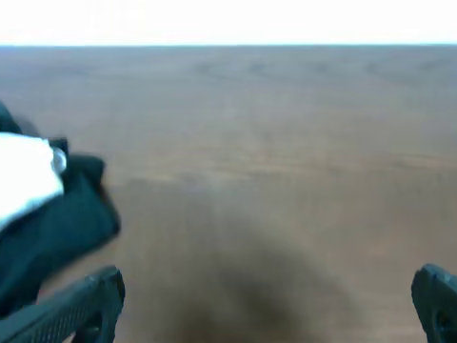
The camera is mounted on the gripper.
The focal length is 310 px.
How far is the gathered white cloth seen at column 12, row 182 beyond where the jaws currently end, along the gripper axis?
12.0 centimetres
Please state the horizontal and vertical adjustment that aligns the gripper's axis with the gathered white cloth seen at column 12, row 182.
left: 18.2 centimetres; down: 3.0 centimetres
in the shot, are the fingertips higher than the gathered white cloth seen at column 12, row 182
no
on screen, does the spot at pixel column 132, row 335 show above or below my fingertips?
below
